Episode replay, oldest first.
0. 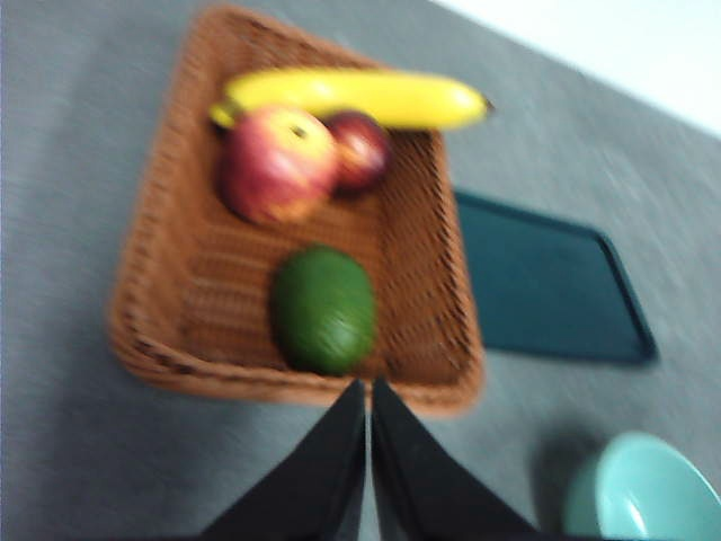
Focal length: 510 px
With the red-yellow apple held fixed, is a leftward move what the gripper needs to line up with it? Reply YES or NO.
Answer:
YES
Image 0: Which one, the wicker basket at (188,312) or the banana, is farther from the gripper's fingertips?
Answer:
the banana
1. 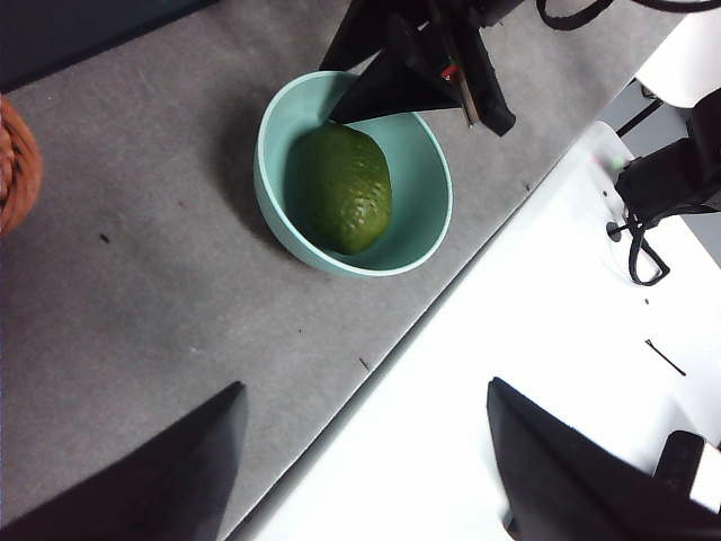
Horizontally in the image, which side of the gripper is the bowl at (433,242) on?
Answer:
right
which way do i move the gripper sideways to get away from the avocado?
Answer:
right
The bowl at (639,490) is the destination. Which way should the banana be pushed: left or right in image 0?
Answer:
right
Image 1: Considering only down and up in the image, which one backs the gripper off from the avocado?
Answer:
down
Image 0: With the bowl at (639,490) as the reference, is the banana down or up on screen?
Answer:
up
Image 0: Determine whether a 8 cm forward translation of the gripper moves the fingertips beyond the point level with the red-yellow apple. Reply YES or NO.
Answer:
NO
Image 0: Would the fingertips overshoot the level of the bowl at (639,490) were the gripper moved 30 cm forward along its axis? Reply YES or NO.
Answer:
YES
